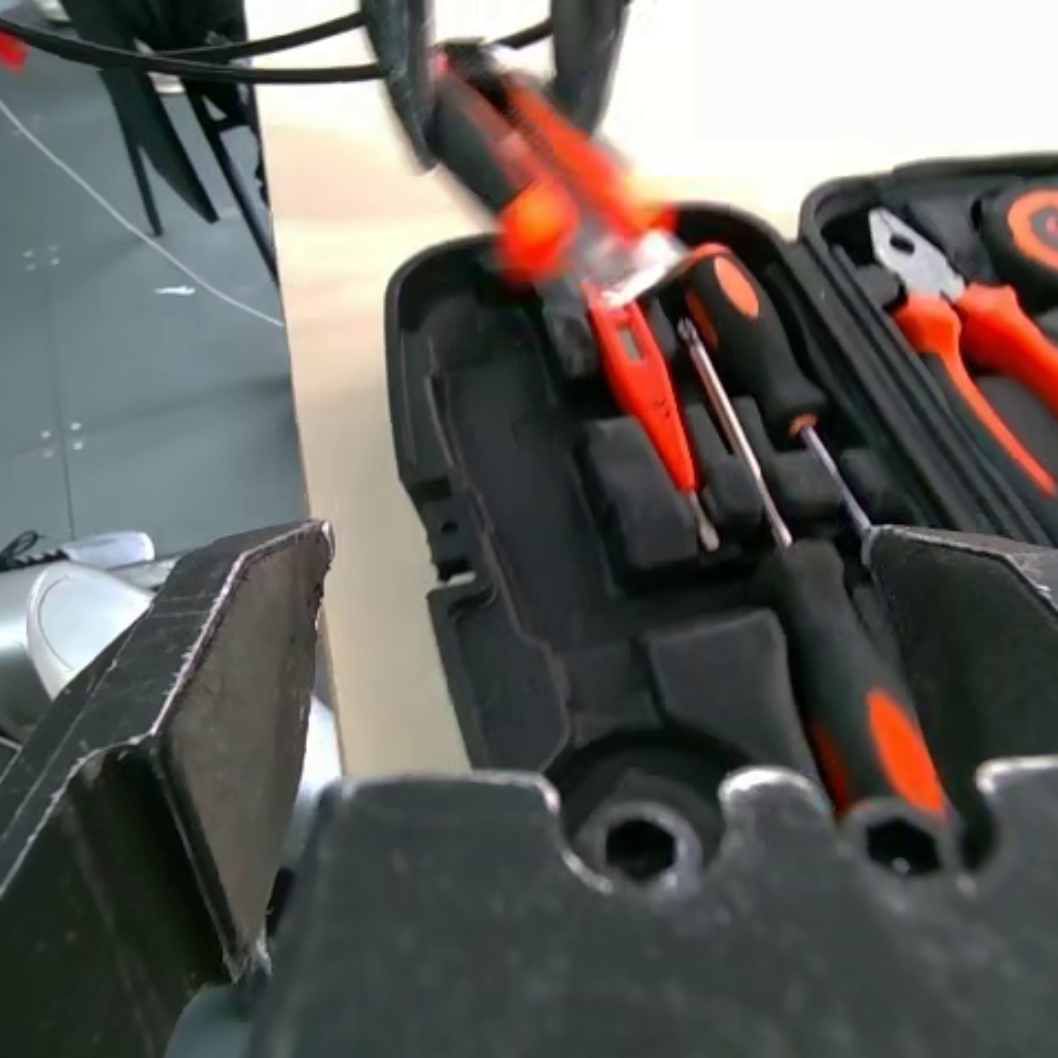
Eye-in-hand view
Hey, how wide's the screwdriver handle @ 732,314?

23 mm

Guess how far the screwdriver handle @ 732,314 is from the lens.

284 mm

